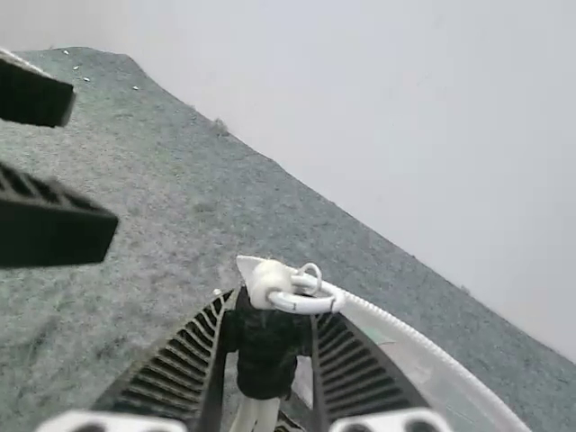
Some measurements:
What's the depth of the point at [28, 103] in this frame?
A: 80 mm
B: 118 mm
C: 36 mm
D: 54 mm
B: 118 mm
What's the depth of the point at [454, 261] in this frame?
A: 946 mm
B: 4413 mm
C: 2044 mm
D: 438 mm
D: 438 mm
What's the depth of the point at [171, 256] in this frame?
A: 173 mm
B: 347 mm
B: 347 mm
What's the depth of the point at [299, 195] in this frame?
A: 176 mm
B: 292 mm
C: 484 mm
C: 484 mm
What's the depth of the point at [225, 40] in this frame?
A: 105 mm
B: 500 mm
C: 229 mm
B: 500 mm
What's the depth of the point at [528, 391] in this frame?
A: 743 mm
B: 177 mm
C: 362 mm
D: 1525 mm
C: 362 mm
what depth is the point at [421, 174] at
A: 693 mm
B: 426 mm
B: 426 mm
